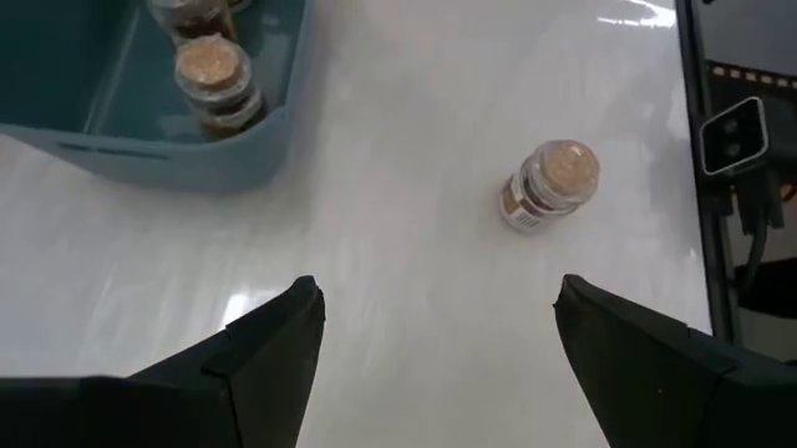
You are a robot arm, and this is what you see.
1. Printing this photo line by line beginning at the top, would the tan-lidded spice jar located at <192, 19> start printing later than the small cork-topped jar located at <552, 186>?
no
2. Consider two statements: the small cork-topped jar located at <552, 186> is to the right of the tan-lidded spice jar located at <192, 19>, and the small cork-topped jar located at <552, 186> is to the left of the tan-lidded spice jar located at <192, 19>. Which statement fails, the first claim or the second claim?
the second claim
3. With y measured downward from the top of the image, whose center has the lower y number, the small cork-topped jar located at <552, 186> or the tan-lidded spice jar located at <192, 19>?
the tan-lidded spice jar
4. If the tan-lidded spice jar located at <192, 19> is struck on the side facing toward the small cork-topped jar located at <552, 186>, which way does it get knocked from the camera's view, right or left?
left
